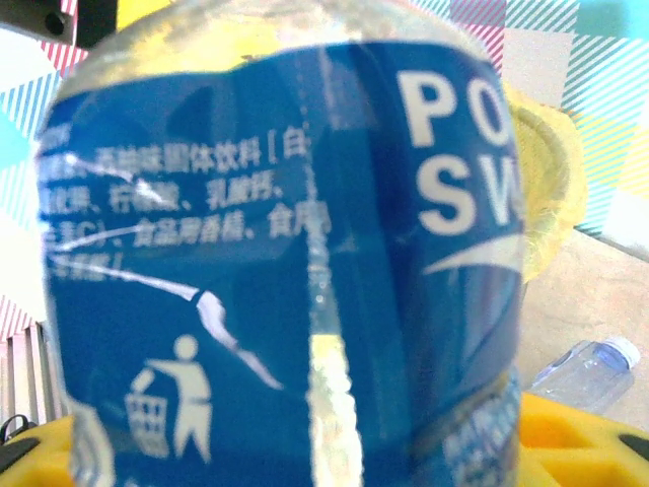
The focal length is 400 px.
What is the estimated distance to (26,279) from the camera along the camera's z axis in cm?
65.1

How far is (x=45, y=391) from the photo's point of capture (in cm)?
57.7

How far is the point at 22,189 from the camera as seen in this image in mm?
587

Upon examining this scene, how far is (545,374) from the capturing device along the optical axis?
0.43 metres

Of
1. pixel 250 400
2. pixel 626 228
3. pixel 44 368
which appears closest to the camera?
pixel 250 400

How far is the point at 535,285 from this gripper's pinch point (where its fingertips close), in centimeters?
50.4

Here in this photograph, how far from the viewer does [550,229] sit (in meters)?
0.21

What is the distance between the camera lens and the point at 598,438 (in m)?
0.06

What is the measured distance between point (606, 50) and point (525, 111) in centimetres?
22.3

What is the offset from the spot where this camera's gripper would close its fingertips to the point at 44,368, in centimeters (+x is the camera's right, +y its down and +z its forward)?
(-42.8, 15.7, 51.8)

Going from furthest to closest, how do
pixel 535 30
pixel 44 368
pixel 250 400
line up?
pixel 44 368 → pixel 535 30 → pixel 250 400

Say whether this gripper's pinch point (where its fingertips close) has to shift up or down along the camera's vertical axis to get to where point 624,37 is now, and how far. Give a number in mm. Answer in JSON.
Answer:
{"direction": "up", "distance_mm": 247}

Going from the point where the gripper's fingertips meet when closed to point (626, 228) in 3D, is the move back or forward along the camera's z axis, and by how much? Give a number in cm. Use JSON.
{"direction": "forward", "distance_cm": 41.7}

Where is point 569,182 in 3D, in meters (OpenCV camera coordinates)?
(0.147, -0.037, 0.232)

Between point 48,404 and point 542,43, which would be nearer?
point 542,43

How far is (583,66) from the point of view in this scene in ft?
1.48

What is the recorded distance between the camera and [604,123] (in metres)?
0.46

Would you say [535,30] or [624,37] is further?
[535,30]

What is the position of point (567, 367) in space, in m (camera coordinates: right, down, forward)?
(0.267, 0.133, 0.425)

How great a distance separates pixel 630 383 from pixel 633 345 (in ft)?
0.16

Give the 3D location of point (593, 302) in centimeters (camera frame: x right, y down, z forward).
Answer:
(33.0, 7.0, 47.6)

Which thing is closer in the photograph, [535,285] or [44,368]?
[535,285]

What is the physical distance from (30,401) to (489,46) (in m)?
0.81

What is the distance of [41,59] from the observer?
1.734 feet

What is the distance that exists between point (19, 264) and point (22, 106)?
0.824ft

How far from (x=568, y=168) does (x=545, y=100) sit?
0.33 metres

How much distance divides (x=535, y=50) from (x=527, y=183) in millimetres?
287
